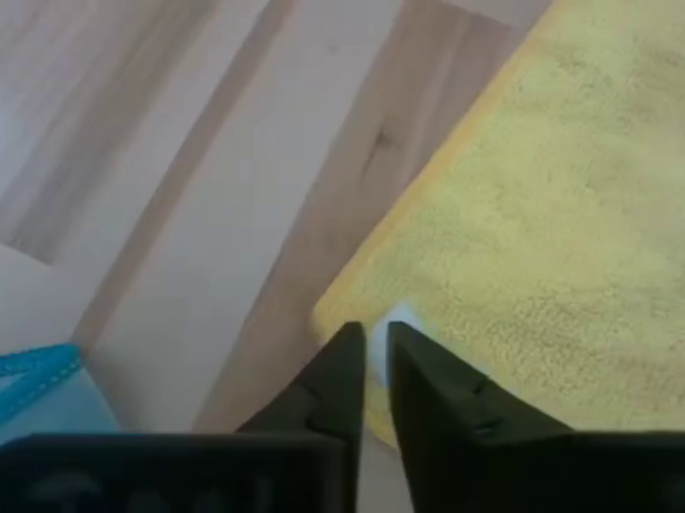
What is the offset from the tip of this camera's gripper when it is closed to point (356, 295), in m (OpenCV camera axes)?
(-0.004, -0.008, 0.025)

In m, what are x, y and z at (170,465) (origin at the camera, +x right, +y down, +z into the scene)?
(-0.013, 0.016, 0.034)

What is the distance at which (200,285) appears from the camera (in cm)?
13.4

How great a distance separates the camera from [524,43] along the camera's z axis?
0.158 metres

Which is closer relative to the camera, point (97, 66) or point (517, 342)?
point (517, 342)

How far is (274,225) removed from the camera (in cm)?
14.0

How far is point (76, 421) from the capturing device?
0.117m

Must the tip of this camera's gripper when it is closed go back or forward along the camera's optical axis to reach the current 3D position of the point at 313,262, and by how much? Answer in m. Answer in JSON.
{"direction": "forward", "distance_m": 0.027}

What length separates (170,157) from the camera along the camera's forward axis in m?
0.145

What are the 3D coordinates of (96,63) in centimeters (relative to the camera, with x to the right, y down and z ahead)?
(-8.3, -6.5, 15.3)

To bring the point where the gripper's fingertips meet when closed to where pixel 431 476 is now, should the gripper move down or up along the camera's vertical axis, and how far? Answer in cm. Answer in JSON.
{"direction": "down", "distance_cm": 1.9}

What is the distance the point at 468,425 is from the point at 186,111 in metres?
0.130

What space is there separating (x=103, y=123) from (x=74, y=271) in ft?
0.162

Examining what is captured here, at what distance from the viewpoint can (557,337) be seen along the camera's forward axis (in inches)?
5.20

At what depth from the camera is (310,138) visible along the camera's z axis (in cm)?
14.7

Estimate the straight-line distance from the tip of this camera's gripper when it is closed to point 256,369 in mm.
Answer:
39

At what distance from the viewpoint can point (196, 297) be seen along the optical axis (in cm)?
13.3

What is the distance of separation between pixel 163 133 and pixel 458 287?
0.104 m

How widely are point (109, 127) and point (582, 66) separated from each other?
0.517ft

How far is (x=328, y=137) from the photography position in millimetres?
148

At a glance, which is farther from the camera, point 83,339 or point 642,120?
point 642,120

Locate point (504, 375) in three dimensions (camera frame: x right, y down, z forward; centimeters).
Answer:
(4.5, 3.3, 12.9)

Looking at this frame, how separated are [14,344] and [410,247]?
0.117 meters

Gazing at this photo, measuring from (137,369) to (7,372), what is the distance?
0.111 ft
